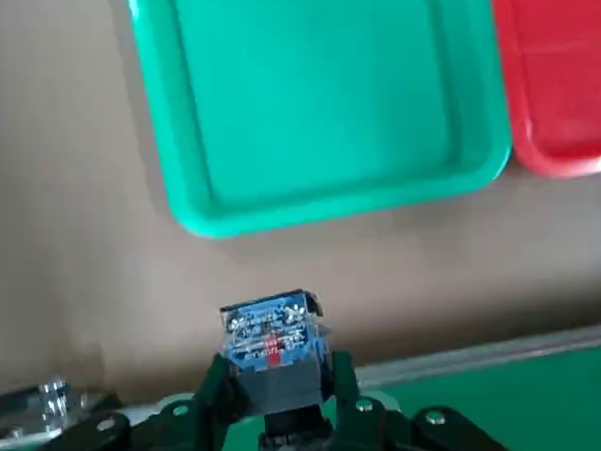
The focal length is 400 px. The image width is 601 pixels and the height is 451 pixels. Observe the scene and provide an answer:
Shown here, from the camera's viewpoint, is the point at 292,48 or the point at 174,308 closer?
the point at 292,48

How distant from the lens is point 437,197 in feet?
0.983

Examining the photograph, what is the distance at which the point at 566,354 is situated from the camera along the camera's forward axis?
26.4 cm

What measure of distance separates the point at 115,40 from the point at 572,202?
402 mm

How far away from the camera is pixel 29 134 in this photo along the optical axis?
0.346 metres

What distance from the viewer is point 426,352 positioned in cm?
33.8

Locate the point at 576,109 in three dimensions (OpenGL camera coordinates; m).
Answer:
(0.222, 0.094, -0.316)

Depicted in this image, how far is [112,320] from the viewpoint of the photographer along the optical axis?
1.157 feet

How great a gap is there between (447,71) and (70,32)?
1.028ft

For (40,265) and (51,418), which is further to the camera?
(40,265)

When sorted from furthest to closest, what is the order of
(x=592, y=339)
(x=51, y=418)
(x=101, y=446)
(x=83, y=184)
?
(x=83, y=184)
(x=51, y=418)
(x=592, y=339)
(x=101, y=446)

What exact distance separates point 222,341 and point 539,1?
35.2 cm

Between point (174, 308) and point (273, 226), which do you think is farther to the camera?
point (174, 308)

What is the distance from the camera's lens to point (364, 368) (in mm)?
291

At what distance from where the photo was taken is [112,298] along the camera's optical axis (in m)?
0.351

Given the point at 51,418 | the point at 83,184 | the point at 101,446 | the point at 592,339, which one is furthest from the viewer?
the point at 83,184

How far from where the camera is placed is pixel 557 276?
0.328 m

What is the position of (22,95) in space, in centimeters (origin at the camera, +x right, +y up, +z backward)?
(-23.7, 11.1, -34.4)

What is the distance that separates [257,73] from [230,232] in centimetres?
13.3

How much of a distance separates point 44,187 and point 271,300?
300mm

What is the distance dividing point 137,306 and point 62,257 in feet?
0.258

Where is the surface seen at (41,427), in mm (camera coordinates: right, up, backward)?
(-190, -149, -295)

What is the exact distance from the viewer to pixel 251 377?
0.135m
